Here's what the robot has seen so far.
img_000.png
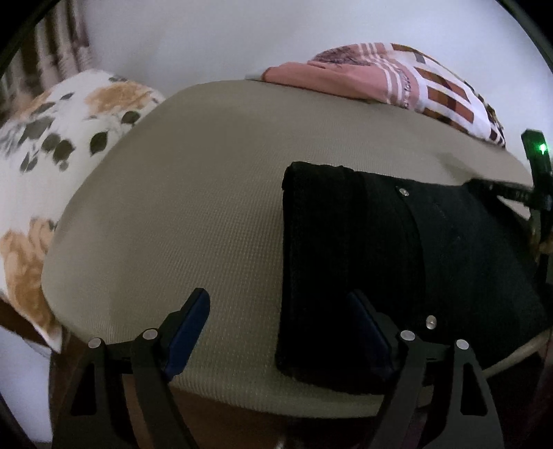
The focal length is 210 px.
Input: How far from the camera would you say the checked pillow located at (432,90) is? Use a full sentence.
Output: The camera sees the checked pillow located at (432,90) at a depth of 11.3 inches.
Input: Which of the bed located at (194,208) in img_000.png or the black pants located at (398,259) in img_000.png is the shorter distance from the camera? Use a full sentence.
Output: Of the two, the bed located at (194,208) in img_000.png and the black pants located at (398,259) in img_000.png, the one nearest the camera is the black pants.
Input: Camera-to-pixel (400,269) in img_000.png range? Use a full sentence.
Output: Along the camera's viewing axis, pixel (400,269) in img_000.png is 4.8 inches out.
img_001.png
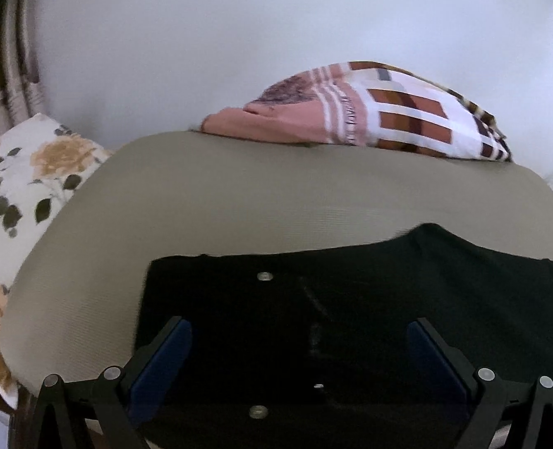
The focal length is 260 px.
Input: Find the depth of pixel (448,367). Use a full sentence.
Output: The picture puts pixel (448,367) at a depth of 2.5 inches.
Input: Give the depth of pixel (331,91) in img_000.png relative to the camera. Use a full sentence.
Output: Pixel (331,91) in img_000.png sits 14.6 inches from the camera.
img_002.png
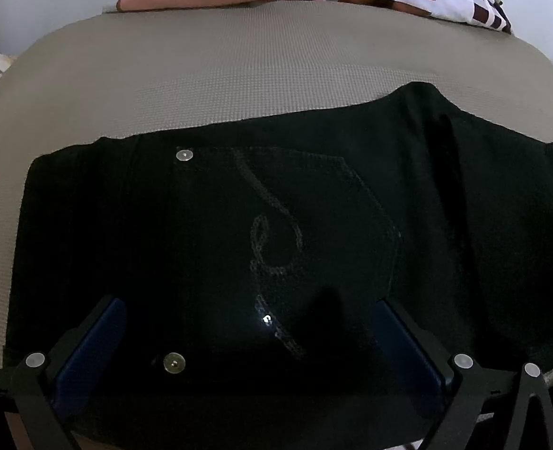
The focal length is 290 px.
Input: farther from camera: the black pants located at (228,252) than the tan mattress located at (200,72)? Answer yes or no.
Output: No
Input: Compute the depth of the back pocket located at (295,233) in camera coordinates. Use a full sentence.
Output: The z-distance from the camera to the back pocket located at (295,233) is 5.8 inches.
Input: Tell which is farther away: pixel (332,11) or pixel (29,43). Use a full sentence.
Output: Ranking pixel (332,11) and pixel (29,43) by depth, the farther comes out as pixel (29,43).
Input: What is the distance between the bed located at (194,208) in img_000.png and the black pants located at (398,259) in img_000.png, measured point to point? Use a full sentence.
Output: Between the bed located at (194,208) in img_000.png and the black pants located at (398,259) in img_000.png, the distance is 7.3 inches.
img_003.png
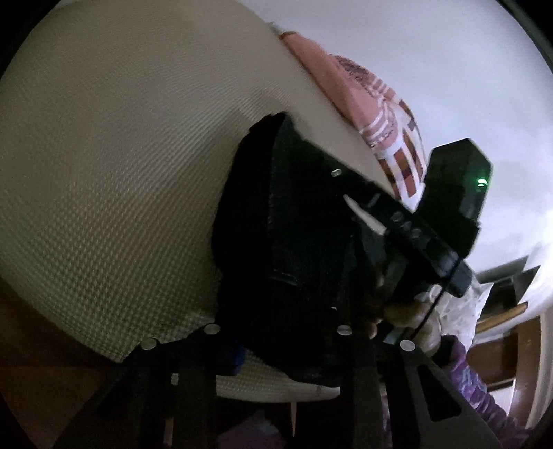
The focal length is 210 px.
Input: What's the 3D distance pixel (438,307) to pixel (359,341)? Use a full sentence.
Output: A straight line from pixel (438,307) to pixel (359,341) would be 53.5 inches long.
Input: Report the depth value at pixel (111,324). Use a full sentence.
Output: Pixel (111,324) is at a depth of 3.0 inches.
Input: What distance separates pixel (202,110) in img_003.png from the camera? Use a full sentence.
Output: The distance between the lens and pixel (202,110) in img_003.png is 5.8 inches.
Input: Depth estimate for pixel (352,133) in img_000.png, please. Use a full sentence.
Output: The distance between the lens and pixel (352,133) in img_000.png is 11.0 inches.
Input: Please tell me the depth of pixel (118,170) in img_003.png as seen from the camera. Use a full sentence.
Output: The distance from the camera to pixel (118,170) in img_003.png is 3.7 inches.
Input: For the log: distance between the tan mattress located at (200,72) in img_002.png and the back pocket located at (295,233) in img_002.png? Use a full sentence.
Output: The back pocket located at (295,233) in img_002.png lies at a distance from the tan mattress located at (200,72) in img_002.png of about 8.1 inches.
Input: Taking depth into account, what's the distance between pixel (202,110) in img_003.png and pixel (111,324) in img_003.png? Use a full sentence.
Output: The actual distance between pixel (202,110) in img_003.png and pixel (111,324) in img_003.png is close to 6.5 inches.
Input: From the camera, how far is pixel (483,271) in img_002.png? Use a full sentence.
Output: Along the camera's viewing axis, pixel (483,271) in img_002.png is 5.8 inches out.
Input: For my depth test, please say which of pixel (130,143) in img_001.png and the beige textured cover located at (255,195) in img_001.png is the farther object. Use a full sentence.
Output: Between pixel (130,143) in img_001.png and the beige textured cover located at (255,195) in img_001.png, the one lying at greater depth is pixel (130,143) in img_001.png.
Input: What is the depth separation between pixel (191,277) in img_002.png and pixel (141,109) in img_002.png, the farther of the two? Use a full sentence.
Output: The offset in depth of pixel (141,109) in img_002.png relative to pixel (191,277) in img_002.png is 3.9 inches.
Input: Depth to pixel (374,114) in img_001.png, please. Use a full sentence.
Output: Pixel (374,114) in img_001.png sits 16.1 inches from the camera.
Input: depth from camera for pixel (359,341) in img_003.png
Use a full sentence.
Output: The z-distance from the camera to pixel (359,341) in img_003.png is 2.8 inches.
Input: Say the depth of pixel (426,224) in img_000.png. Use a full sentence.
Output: Pixel (426,224) in img_000.png is at a depth of 5.7 inches.
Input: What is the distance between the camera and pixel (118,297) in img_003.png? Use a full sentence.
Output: From the lens, pixel (118,297) in img_003.png is about 3.2 inches away.
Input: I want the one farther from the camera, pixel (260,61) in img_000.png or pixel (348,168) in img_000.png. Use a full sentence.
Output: Between pixel (348,168) in img_000.png and pixel (260,61) in img_000.png, the one that lies farther from the camera is pixel (260,61) in img_000.png.
